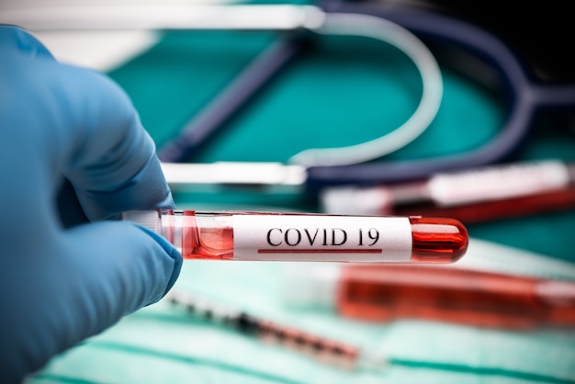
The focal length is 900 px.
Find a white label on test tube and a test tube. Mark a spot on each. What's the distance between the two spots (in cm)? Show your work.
White label on test tube: at (321, 239), depth: about 20.5 cm
Test tube: at (307, 235), depth: about 20.4 cm
Offset across the image: about 0.3 cm
Depth offset = 20.5 - 20.4 = 0.1 cm
Total distance = sqrt(offset across the image^2 + depth offset^2) = sqrt(0.3^2 + 0.1^2) = 0.3 cm
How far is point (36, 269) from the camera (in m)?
0.17
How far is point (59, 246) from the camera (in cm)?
17.6
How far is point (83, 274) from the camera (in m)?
0.18
